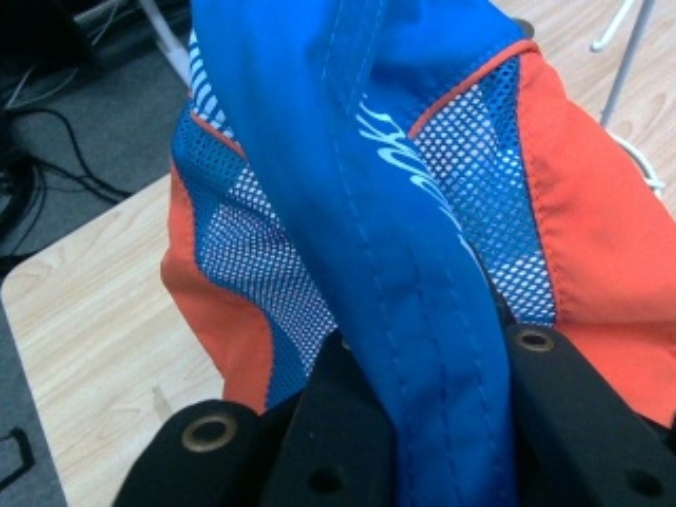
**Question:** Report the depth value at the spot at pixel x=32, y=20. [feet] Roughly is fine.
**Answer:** 5 ft.

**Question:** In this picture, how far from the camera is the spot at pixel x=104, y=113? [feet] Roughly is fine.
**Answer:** 5 ft.

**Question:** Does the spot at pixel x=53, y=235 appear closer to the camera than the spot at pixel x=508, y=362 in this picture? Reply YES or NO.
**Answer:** NO.

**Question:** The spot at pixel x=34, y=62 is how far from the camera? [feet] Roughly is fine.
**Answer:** 5 ft.

